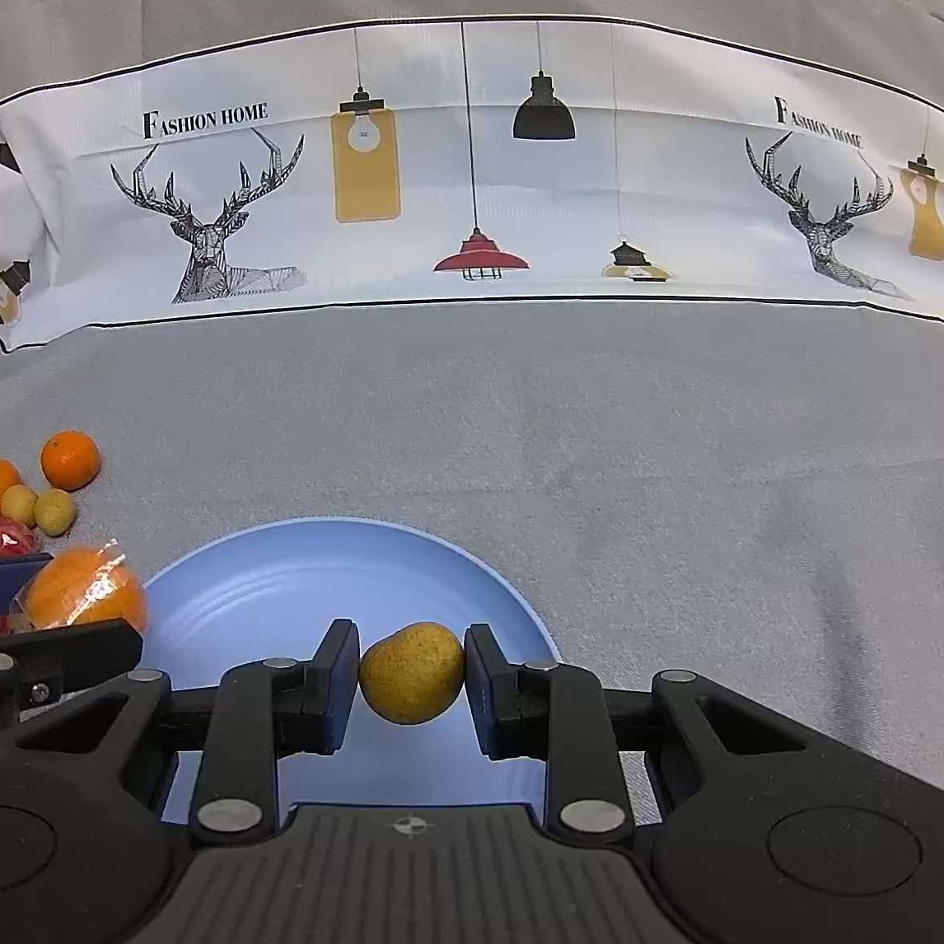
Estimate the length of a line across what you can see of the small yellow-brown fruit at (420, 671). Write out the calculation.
Real size ≈ 2.5 cm
Opposite edges: (367, 702), (463, 648)
Apparent size = √((463 − 367)² + (702 − 648)²) = 110 px
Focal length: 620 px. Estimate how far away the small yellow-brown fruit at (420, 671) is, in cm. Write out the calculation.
Distance = focal length × real size / apparent size = 620 × 2.5 / 110 = 14.1 cm
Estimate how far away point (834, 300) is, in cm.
45.3
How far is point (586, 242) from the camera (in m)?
0.513
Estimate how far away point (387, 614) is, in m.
0.267
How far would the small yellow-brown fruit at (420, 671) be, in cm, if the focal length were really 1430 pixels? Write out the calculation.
Distance = focal length × real size / apparent size = 1430 × 2.5 / 110 = 32.5 cm
